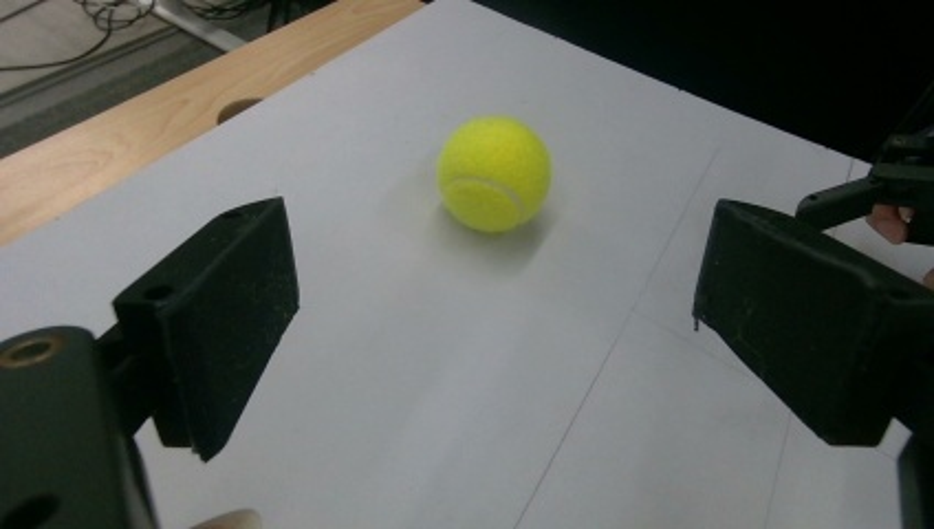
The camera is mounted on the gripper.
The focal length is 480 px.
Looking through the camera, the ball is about 0.25 metres away.
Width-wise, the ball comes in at 0.06 metres.
